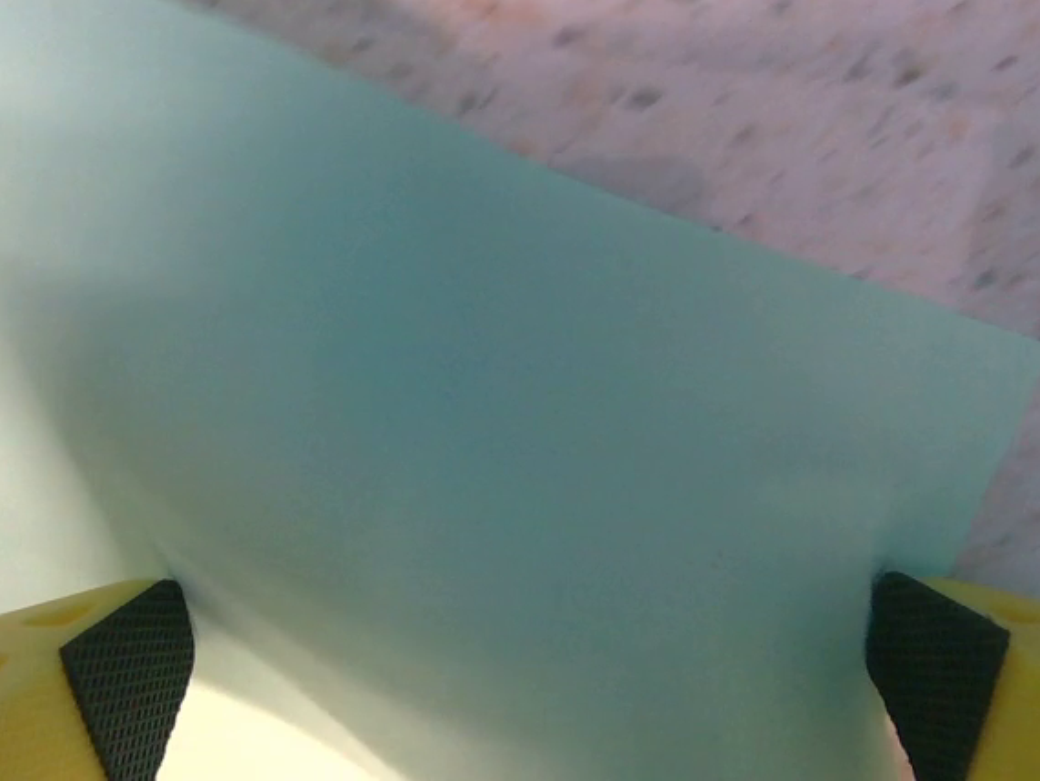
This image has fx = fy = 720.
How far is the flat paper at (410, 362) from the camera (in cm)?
10.2
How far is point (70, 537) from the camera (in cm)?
10.1
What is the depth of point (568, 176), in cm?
8.8
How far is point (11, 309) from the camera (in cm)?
9.5
